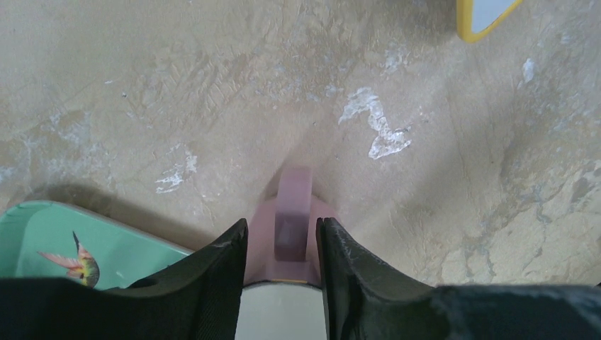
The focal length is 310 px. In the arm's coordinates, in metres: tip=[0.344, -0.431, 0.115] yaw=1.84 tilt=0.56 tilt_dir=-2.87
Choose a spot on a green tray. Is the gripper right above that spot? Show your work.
Green tray: at (45, 226)
Spot straight below the gripper: (294, 172)
Gap right in the image ≈ -0.203 m
Gap up in the image ≈ -0.046 m
Image right, in the arm's axes = (cos(yaw), sin(yaw)) = (cos(1.84), sin(1.84)) = (-0.266, 0.964)
Image up, in the arm's axes = (-sin(yaw), cos(yaw)) = (-0.964, -0.266)
Move = gap right × image right + gap up × image up = -0.203 × (-0.266, 0.964) + (-0.046) × (-0.964, -0.266) = (0.098, -0.183) m
Goal = tip + move = (0.344, -0.431) + (0.098, -0.183) = (0.442, -0.614) m
Distance to move = √(0.098² + (-0.183)²) = 0.208 m
Lined up (within 0.02 m)? 0.208 ≥ 0.02, so no
